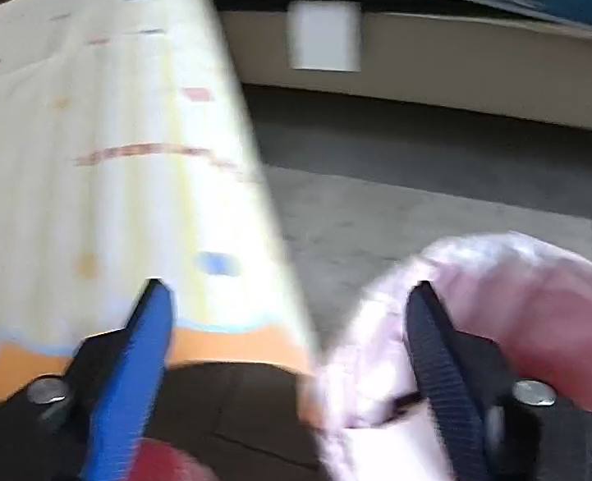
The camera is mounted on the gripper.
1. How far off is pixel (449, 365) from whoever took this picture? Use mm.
That's 87 mm.
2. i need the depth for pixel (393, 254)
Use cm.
71.4 cm or so.
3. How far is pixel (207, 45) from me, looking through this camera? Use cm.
That's 42.5 cm.
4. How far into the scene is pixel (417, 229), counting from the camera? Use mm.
Approximately 731 mm.
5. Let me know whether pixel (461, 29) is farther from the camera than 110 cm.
nope
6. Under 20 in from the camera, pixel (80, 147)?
yep
